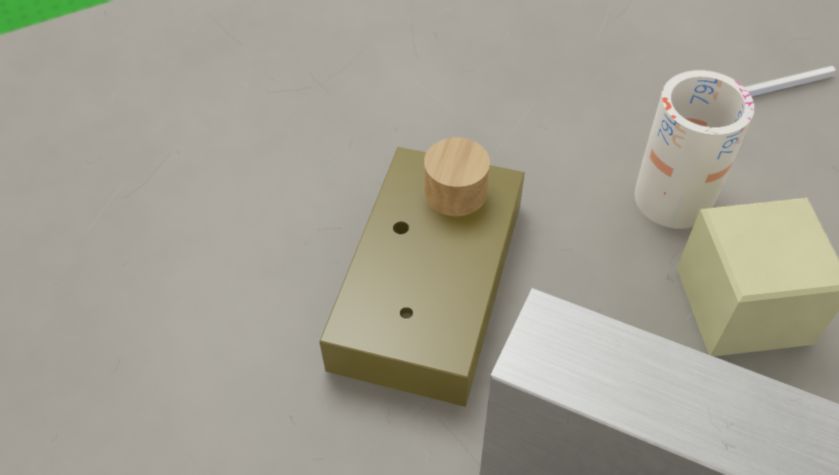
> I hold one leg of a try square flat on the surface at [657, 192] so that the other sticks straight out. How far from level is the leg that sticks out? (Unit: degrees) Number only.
1
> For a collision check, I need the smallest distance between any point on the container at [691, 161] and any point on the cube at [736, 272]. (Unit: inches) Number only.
0.8
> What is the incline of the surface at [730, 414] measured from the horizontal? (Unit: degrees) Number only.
0
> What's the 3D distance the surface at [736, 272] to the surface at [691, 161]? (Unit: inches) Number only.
2.0
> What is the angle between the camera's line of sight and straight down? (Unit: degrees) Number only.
37
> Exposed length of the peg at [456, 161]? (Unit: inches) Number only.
0.7
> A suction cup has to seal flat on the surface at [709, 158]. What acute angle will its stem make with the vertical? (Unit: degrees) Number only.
90
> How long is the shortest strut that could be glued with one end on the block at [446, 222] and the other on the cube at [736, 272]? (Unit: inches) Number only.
2.6
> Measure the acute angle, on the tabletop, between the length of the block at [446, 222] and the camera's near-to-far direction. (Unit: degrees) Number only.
17
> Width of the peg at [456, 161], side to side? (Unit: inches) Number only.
1.0
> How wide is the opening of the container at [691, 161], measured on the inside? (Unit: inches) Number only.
1.1
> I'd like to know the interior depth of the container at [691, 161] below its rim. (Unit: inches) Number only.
2.0
